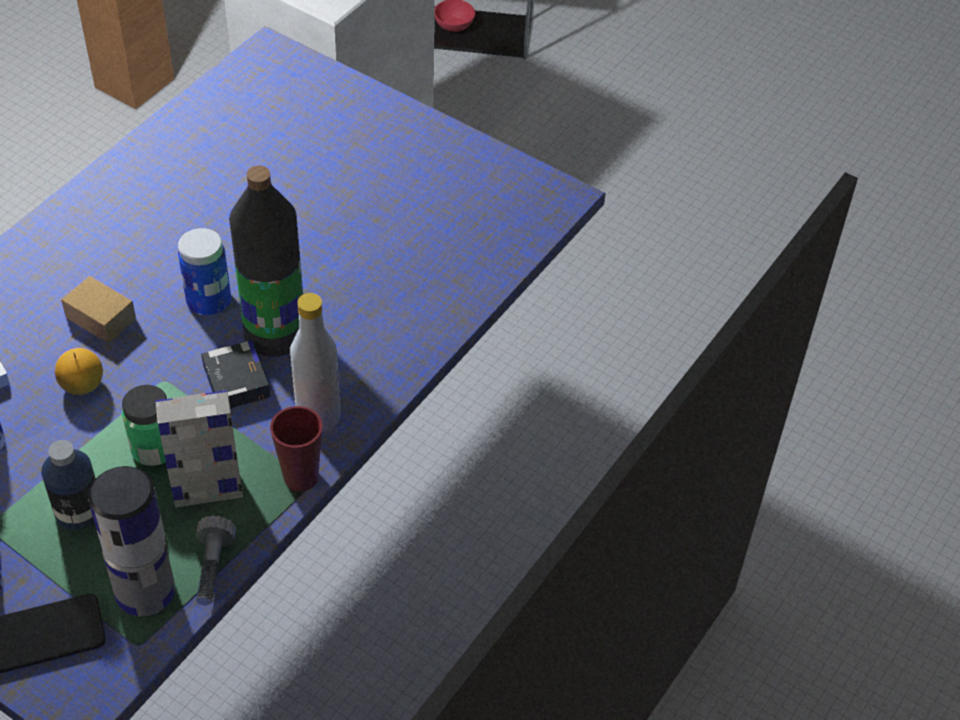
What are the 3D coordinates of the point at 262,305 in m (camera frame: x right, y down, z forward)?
(-0.294, -0.074, 2.123)

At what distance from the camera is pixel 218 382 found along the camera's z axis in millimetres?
2137

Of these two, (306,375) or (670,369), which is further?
(670,369)

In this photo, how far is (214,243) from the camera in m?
2.176

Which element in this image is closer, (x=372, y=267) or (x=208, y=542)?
(x=208, y=542)

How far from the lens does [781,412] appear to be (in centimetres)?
248.1

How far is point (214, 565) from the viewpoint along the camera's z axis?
6.397 feet

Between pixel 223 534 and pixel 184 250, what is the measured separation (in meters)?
0.424

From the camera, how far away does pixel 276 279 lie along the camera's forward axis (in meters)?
2.087

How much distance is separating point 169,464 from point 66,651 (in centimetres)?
25.6

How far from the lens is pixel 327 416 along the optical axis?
6.902 feet

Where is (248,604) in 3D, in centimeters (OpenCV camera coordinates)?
(-42.8, 45.2, 290.7)

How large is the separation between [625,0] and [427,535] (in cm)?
172.8

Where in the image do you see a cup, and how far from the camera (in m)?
[298, 446], 1.970 m

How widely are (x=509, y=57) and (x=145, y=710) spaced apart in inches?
75.34

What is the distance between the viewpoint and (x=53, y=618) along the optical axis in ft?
6.297

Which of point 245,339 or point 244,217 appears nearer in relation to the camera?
point 244,217

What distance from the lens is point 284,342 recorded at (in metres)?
2.188
